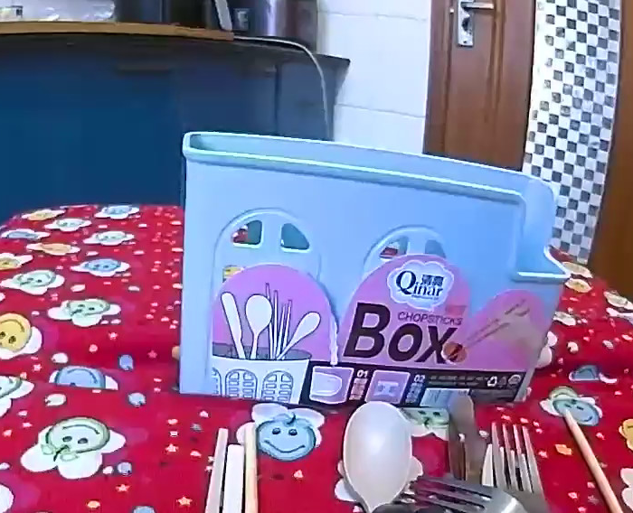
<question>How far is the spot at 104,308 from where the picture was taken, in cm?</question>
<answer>Close to 30.9 cm.</answer>
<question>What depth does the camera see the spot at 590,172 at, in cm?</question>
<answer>Close to 145.3 cm.</answer>
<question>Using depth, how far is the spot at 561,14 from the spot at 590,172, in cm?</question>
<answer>I'd say 44.1 cm.</answer>
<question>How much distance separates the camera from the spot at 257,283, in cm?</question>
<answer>Maybe 22.3 cm.</answer>
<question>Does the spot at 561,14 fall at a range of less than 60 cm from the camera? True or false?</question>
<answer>False</answer>
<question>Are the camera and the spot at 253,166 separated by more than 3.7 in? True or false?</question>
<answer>True</answer>
